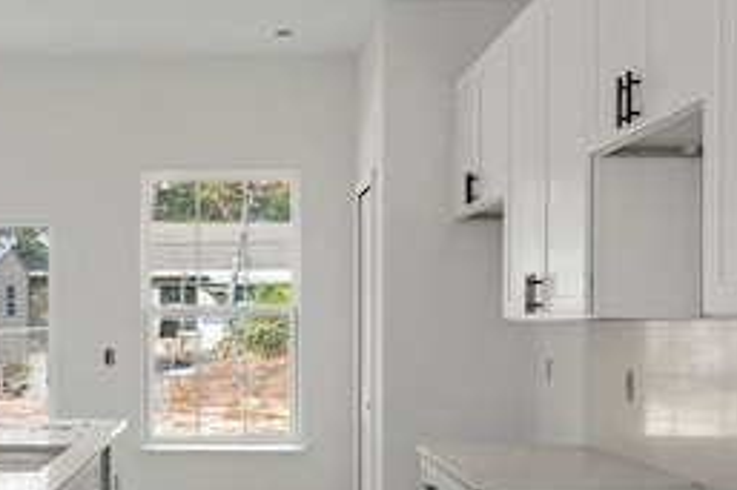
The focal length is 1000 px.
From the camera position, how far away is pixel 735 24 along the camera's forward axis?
6.89 ft

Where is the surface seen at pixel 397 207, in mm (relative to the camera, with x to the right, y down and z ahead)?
(114, -160, 4603)

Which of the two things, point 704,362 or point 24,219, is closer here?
point 704,362

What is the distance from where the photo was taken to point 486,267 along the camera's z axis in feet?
15.3

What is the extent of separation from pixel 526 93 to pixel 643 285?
0.94m

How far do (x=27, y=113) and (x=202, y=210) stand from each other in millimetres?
1116

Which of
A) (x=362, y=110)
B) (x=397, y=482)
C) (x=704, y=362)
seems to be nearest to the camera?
(x=704, y=362)

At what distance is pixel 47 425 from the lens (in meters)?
4.01

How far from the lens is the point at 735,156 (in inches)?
81.7

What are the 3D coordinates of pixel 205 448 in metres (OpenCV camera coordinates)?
(-0.92, 1.14, 5.45)

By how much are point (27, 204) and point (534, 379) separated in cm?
291

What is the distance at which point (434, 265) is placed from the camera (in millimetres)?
4607

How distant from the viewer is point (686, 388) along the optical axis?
9.94 feet

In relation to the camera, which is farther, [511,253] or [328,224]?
[328,224]

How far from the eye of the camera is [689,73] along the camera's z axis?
2.31m

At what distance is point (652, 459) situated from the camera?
3.21 m

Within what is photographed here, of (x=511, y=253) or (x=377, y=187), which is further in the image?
(x=377, y=187)

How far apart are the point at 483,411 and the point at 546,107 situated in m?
1.76

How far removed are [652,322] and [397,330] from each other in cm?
148

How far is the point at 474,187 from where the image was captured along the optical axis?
429 centimetres

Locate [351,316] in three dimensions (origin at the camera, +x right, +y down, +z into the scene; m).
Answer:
(-0.11, 0.40, 5.54)

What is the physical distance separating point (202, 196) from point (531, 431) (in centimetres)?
228

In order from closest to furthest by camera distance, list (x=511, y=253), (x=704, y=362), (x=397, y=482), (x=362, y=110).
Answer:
(x=704, y=362)
(x=511, y=253)
(x=397, y=482)
(x=362, y=110)
